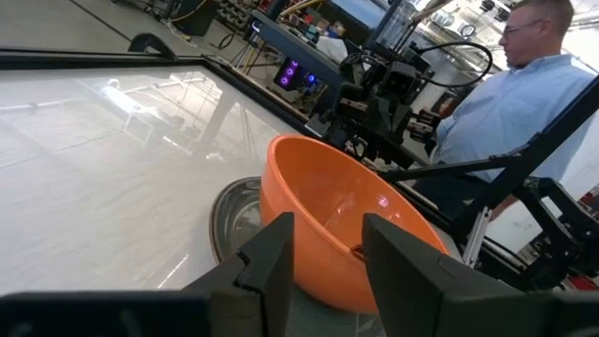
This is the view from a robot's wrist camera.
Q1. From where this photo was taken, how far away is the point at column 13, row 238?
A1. around 19 cm

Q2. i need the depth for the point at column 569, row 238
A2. around 70 cm

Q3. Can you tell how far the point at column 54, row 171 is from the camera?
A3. around 24 cm

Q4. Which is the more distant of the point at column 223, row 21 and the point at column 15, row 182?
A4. the point at column 223, row 21

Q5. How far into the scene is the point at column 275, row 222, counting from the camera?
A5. around 10 cm

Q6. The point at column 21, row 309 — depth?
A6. around 3 cm

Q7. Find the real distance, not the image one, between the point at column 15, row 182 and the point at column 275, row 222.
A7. around 22 cm

